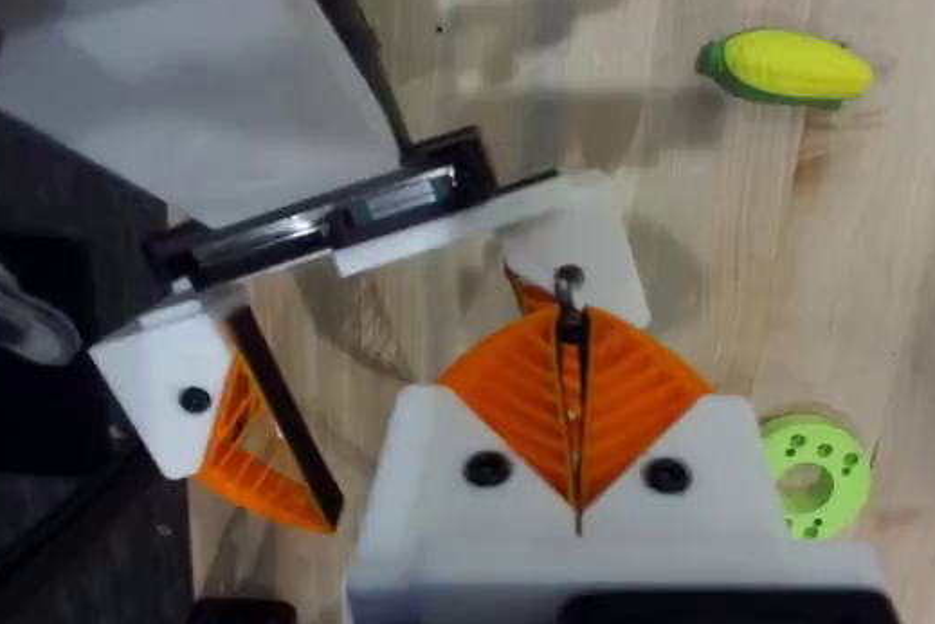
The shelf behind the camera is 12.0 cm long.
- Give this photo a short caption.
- Two orange-fingered grippers above a wooden table
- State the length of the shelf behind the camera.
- The shelf behind the camera is 12.0 cm long.
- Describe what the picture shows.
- Two white grippers with orange ribbed fingers are over a light wooden surface, with a toy ear of corn and a bright green ring with holes lying to the right.
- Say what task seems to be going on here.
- A gripper with orange fingers seems to be holding a small metallic item near a second gripper over a wooden table.
- Estimate the camera's range to the vegetable at (788,67). Give it in centimeters. No need to be exact.
- Around 34 cm
- What's the biggest dimension of the vegetable at (788,67), in centimeters? No need to be exact.
- Around 9 cm
